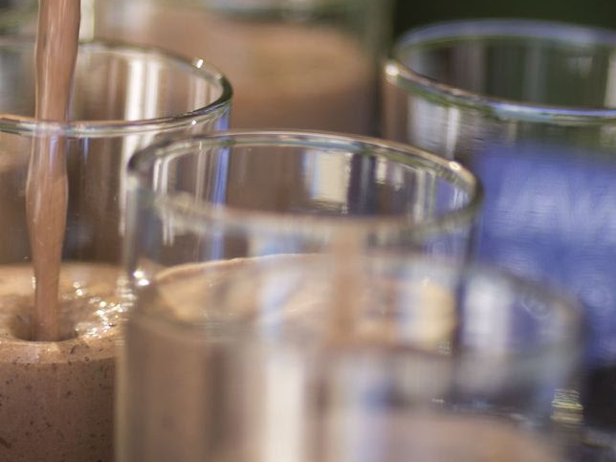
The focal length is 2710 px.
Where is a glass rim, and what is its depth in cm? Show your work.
Location: (443, 275)
Endpoints: (149, 286), (586, 322)
Span in pixels = sqrt((586 - 149)^2 + (322 - 286)^2) = 438 px
Real span ≈ 6.0 cm
Distance from the camera = focal length * real span / span in pixels = 2710 * 6.0 / 438 = 37.1 cm
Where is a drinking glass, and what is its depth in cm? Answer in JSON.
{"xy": [566, 190], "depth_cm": 45.1}
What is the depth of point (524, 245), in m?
0.449
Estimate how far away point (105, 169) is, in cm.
42.7
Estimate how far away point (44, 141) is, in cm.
42.5
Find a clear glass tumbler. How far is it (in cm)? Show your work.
Location: (345, 363)
Endpoints: (125, 363), (577, 356)
Span in pixels = sqrt((577 - 125)^2 + (363 - 356)^2) = 452 px
Real span ≈ 6.1 cm
Distance from the camera = focal length * real span / span in pixels = 2710 * 6.1 / 452 = 36.6 cm
